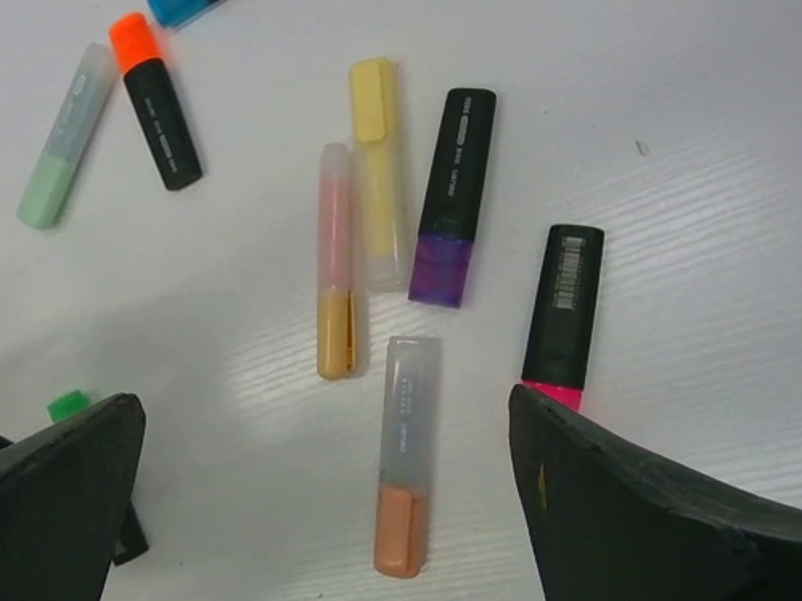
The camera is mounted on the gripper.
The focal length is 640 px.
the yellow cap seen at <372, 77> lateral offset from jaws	right by 2.0cm
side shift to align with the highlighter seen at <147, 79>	left by 10.6cm
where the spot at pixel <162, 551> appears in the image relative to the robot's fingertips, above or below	below
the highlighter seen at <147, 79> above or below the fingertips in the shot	above
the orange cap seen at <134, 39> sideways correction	left by 11.5cm
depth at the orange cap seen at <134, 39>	36.3cm
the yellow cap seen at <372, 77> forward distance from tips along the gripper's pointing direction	21.3cm
